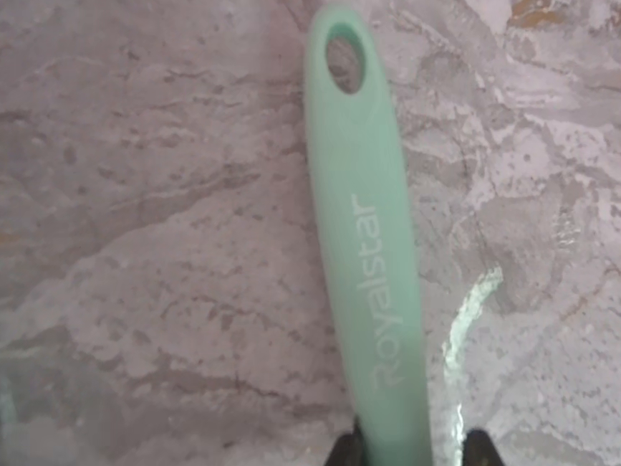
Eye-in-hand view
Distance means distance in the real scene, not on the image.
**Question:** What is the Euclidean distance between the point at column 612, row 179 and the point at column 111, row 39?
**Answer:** 12.5 centimeters

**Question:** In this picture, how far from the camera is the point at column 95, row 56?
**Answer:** 10.5 centimeters

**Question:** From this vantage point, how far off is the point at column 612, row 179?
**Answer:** 11.9 centimeters

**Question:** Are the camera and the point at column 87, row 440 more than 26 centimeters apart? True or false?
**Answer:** False

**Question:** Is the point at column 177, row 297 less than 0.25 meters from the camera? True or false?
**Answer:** True

